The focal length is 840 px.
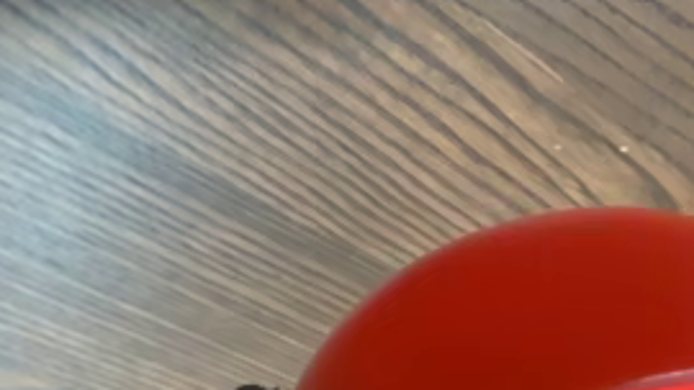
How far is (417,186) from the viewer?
0.23 meters

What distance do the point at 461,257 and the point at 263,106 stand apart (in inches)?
5.19

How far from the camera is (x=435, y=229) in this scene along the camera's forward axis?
0.788 ft

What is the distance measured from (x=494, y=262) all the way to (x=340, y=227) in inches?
6.20

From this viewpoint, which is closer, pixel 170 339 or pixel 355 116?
pixel 355 116

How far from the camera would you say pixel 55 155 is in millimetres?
203

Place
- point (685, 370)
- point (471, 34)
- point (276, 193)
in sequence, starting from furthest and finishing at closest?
1. point (276, 193)
2. point (471, 34)
3. point (685, 370)

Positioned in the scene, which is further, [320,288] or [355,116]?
[320,288]

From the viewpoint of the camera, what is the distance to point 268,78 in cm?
19.9

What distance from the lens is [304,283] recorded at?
245 mm

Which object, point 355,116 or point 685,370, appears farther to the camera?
point 355,116

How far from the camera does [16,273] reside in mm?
225

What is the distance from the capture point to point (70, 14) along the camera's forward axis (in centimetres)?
18.0

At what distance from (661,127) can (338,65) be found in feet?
0.31

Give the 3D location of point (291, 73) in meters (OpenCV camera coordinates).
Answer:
(-0.013, -0.030, 0.200)

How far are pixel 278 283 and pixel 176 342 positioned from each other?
0.04m

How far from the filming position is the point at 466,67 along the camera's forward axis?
20.7cm

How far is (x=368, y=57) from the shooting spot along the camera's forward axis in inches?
7.89

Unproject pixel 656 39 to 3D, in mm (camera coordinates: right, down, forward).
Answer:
(78, -39, 211)

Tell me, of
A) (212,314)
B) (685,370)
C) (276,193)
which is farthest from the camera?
(212,314)

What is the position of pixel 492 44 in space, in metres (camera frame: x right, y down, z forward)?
(0.035, -0.037, 0.204)
